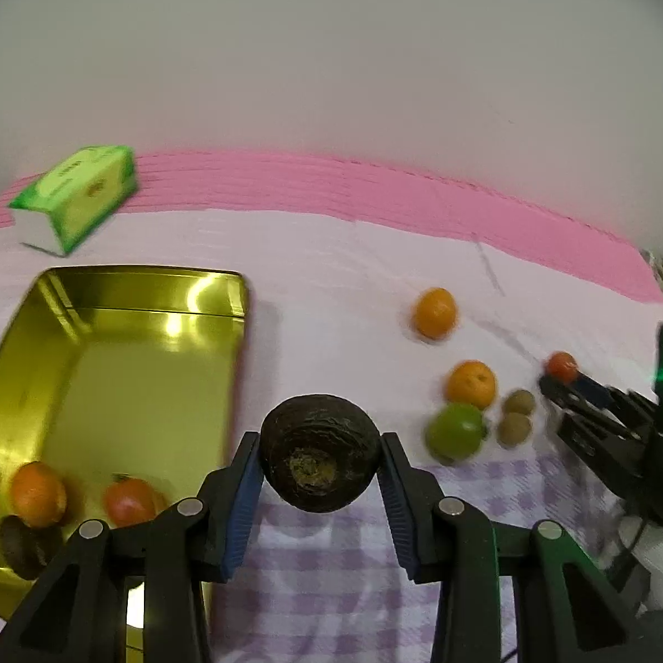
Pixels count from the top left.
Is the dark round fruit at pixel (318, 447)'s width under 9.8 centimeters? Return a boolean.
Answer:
true
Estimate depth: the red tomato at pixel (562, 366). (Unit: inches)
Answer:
9.5 inches
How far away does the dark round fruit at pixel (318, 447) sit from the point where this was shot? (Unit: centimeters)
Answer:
10.7 centimeters
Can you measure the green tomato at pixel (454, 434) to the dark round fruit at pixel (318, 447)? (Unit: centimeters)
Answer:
11.8 centimeters
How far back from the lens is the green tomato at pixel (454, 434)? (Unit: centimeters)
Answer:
19.0 centimeters
